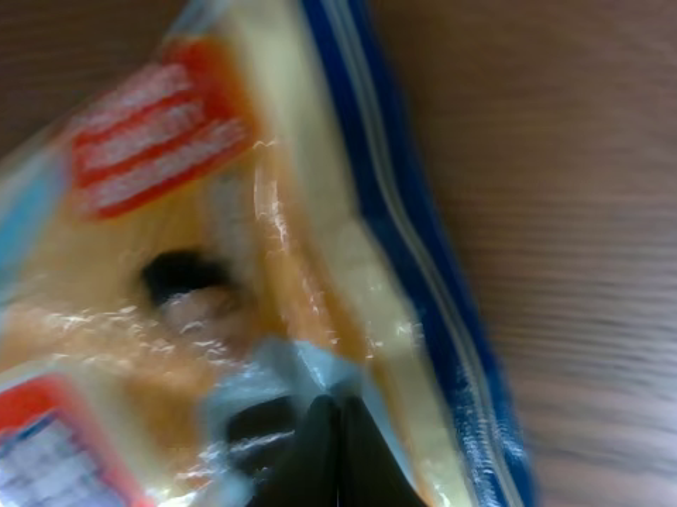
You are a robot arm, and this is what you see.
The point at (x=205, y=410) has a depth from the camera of 0.108 metres.
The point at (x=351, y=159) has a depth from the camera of 0.085 metres.
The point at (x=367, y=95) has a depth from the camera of 0.081 metres.
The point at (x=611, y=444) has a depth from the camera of 0.087 metres.
